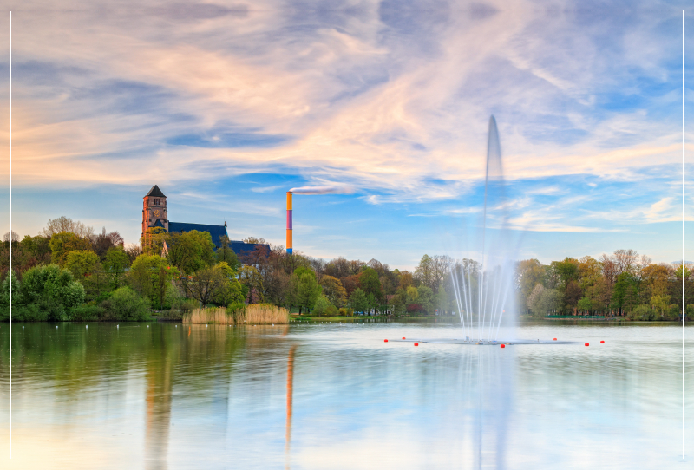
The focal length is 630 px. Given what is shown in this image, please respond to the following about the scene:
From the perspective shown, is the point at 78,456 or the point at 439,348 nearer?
the point at 78,456

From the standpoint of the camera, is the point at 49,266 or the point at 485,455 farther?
the point at 49,266

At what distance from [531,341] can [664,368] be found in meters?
16.0

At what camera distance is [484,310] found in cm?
4038

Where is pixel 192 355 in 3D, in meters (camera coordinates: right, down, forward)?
(-7.14, 5.58, 28.95)

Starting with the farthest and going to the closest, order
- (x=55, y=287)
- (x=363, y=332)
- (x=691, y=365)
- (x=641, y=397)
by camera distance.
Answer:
(x=55, y=287), (x=363, y=332), (x=691, y=365), (x=641, y=397)

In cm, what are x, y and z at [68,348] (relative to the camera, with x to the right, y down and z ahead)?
(-1502, 612, 3391)

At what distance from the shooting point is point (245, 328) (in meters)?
60.8

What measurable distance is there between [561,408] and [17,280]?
77.8 m

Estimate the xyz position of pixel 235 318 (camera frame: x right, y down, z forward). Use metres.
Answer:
(-12.40, 9.31, 69.81)

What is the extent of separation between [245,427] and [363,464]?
335 cm

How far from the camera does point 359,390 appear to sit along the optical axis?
17703 millimetres

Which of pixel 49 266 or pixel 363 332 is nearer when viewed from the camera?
pixel 363 332

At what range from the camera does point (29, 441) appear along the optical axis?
11.1 m

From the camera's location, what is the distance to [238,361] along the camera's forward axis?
2603 centimetres

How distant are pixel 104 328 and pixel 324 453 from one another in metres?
56.5

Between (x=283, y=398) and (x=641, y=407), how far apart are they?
8.90 meters

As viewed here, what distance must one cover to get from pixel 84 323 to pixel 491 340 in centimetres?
5398

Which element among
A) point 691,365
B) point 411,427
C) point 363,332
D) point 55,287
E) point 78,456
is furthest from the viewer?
point 55,287

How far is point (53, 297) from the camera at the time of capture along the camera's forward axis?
256 ft

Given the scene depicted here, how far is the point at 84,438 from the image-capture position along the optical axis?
37.2ft

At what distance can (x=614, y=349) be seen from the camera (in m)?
34.1

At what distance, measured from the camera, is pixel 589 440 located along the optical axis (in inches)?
456
